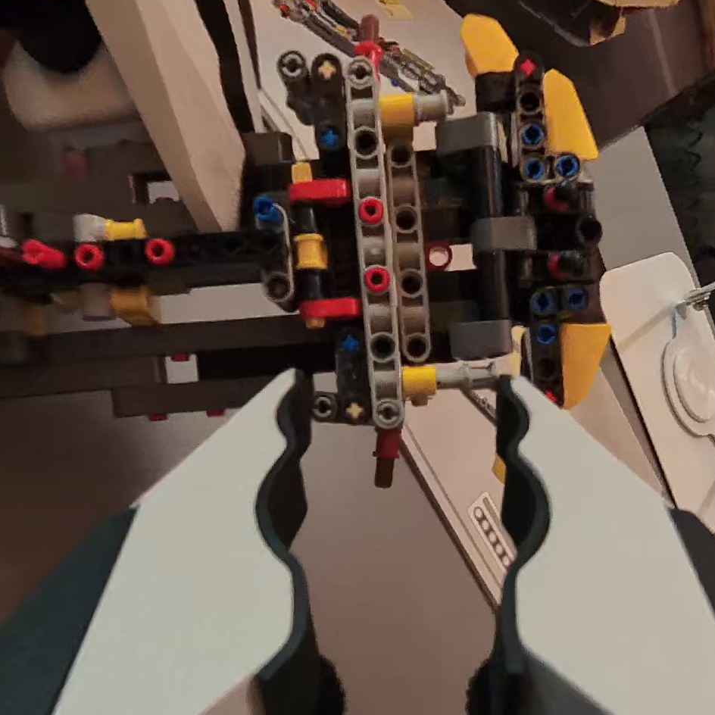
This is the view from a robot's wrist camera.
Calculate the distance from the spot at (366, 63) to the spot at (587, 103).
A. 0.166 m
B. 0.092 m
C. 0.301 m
C
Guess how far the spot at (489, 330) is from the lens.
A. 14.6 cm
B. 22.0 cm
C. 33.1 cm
A
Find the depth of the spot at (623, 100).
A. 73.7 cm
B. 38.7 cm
B
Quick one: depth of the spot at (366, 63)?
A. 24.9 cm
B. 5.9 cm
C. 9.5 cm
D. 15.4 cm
D
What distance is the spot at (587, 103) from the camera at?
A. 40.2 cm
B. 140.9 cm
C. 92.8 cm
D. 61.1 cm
A
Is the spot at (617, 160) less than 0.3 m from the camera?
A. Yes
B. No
B
